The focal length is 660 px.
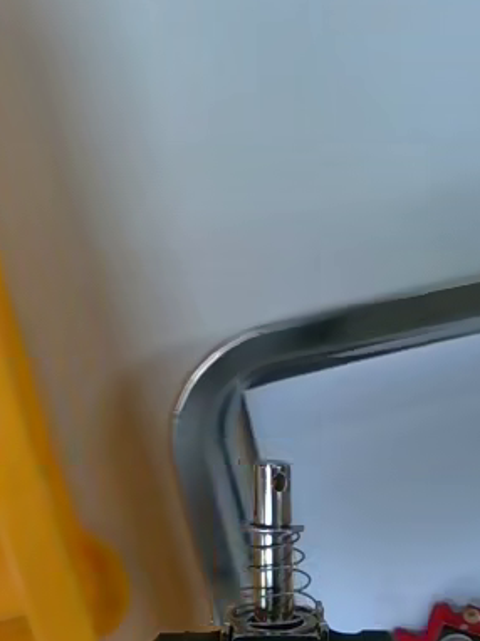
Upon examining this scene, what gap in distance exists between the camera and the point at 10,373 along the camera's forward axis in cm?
17.2

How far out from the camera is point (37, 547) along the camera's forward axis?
17.8 centimetres

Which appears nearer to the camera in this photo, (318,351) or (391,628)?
(318,351)

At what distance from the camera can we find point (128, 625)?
256 mm

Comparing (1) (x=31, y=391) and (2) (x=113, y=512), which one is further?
(2) (x=113, y=512)

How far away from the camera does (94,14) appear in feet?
0.724

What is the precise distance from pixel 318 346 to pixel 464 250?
0.069 m

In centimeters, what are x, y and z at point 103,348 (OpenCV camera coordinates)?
(-4.9, 1.0, 23.9)

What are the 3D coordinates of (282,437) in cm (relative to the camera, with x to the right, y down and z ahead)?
(1.6, 4.3, 24.2)

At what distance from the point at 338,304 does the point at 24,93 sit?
0.420 feet

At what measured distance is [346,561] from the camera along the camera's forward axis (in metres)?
0.250

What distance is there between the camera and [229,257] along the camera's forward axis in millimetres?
233

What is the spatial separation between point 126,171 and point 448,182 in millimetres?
112

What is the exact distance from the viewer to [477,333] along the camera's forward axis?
0.776ft

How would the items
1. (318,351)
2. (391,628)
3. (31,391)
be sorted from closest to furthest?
(31,391)
(318,351)
(391,628)

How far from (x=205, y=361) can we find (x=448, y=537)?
0.122m

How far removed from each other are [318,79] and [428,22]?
0.139ft

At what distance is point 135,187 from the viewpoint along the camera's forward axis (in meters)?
0.229

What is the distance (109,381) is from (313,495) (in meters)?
0.086

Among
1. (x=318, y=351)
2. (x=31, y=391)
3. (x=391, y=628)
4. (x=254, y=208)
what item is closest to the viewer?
(x=31, y=391)

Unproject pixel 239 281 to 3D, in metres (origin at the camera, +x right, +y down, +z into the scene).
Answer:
(0.000, -0.014, 0.234)

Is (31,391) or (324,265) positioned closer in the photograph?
(31,391)

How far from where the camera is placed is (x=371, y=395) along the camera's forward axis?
0.787ft
